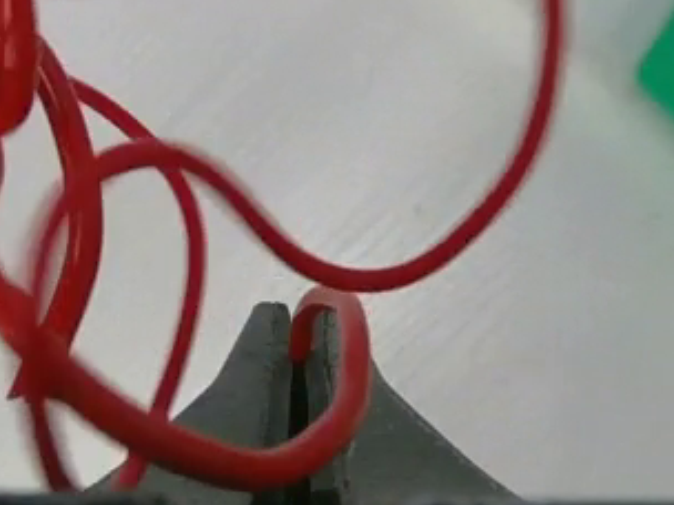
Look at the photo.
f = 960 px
Question: Report the depth value at the point at (x=209, y=395).
Answer: 10.4 cm

Question: Is the point at (x=178, y=60) further away from the camera than the point at (x=211, y=455)? (Y/N)
Answer: Y

Question: If I'm looking through this camera, how far away is the point at (x=648, y=472)?
Answer: 23.3 cm

Question: The point at (x=213, y=275) is how far from the camera?
Answer: 27.1 cm

Question: Is the point at (x=244, y=16) more than 70 cm from where the picture was taken? (Y/N)
Answer: N

